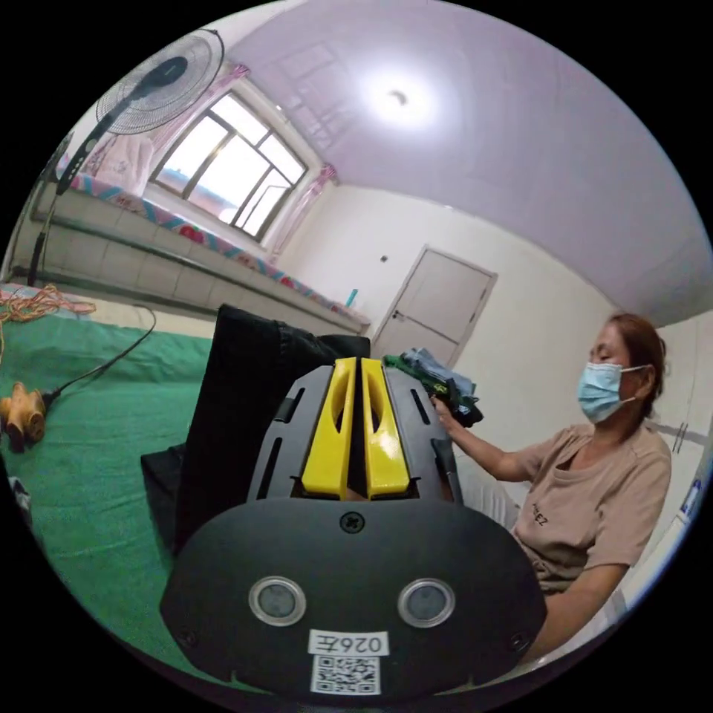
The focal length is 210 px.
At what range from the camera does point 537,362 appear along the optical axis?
2.228m

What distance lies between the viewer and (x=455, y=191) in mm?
2226

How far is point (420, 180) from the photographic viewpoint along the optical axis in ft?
7.704

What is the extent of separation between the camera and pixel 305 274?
3.375 meters

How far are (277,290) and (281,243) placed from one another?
251.7cm

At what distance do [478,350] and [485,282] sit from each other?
971mm

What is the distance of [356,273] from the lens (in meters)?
3.103

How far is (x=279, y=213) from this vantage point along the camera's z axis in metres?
3.057

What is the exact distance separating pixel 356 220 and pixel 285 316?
256.8 centimetres

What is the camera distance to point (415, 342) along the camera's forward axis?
2.808 metres

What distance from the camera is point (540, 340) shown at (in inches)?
87.24

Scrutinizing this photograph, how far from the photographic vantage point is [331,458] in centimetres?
6.9

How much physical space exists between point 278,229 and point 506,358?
4178 millimetres

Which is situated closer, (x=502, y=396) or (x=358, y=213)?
(x=502, y=396)

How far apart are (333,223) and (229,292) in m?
2.930

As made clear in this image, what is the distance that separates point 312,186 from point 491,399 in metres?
4.467

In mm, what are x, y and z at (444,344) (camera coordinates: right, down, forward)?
(1146, -245, 2695)

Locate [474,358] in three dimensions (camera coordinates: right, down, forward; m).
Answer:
(1.528, -0.063, 2.537)

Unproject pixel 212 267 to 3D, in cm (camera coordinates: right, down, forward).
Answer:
(-86.2, -55.6, 96.7)
